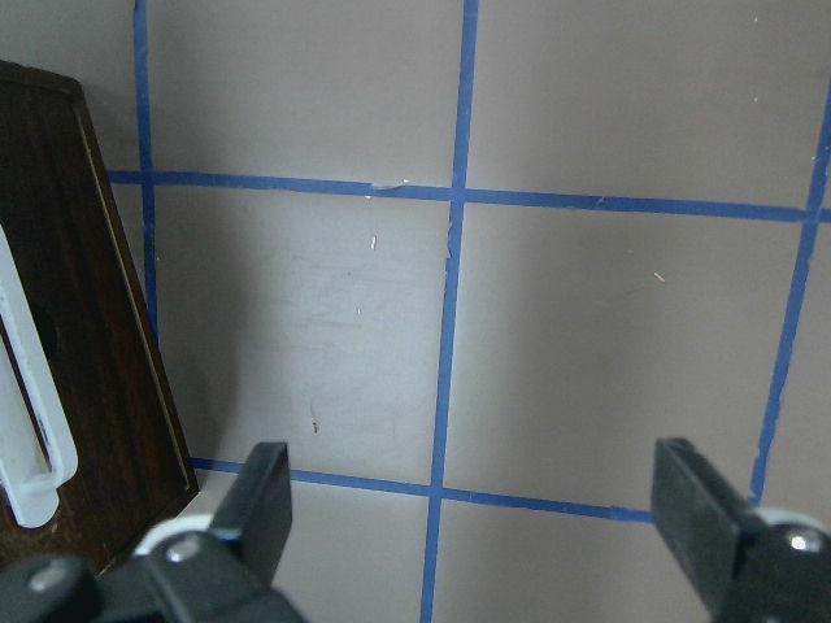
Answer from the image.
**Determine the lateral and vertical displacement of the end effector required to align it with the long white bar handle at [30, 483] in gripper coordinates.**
left 23.5 cm, down 9.4 cm

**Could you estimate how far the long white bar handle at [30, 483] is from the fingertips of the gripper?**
29.8 cm

